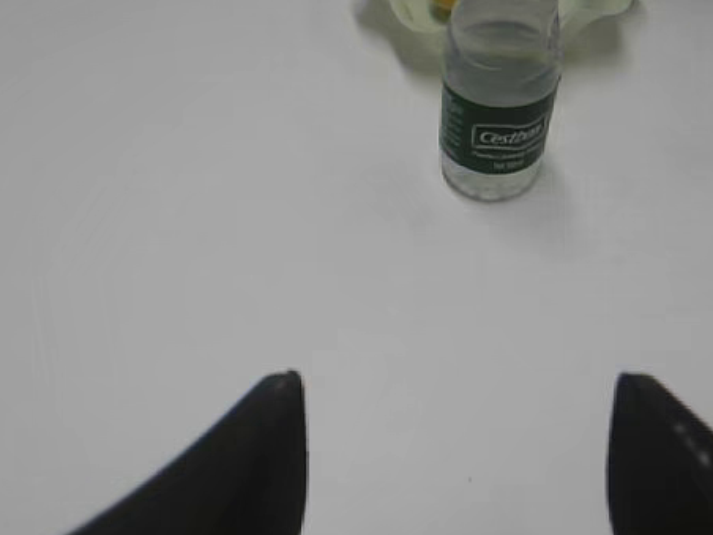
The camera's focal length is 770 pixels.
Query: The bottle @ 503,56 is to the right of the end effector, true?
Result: Yes
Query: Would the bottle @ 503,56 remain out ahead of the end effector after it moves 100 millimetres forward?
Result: Yes
